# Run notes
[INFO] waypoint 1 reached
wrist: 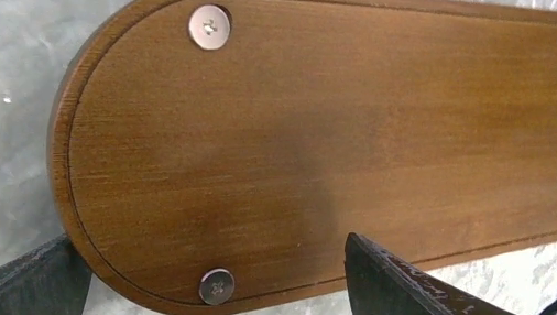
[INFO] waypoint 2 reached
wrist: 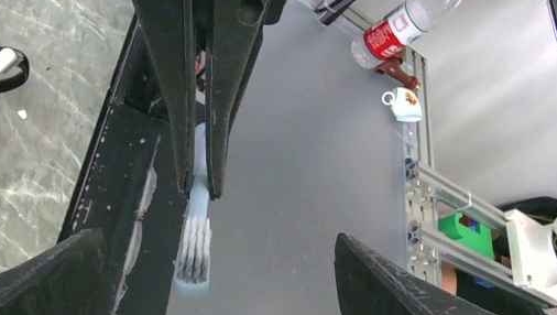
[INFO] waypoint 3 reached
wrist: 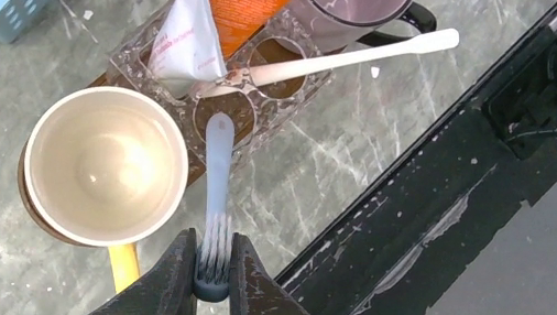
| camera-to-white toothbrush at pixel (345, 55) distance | 278 millimeters |
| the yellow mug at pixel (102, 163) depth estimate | 324 millimeters |
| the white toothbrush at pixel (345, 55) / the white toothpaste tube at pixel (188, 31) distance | 99 millimeters |
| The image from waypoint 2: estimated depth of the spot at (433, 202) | 866 millimeters |
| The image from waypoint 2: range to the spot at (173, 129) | 176 millimeters |
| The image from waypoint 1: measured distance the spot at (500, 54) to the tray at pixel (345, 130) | 74 millimeters |
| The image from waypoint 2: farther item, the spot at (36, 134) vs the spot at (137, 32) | the spot at (137, 32) |
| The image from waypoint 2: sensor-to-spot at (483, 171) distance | 1642 millimeters |
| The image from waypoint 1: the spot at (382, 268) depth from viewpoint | 115 millimeters |
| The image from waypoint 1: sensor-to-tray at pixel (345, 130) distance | 157 millimeters |
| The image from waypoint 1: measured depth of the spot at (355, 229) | 167 millimeters |
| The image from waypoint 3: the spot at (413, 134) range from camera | 445 millimeters |
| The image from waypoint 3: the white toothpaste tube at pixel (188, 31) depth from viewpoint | 217 millimeters |
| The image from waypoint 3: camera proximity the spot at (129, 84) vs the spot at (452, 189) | the spot at (129, 84) |
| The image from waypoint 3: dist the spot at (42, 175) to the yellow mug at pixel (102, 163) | 85 millimeters |
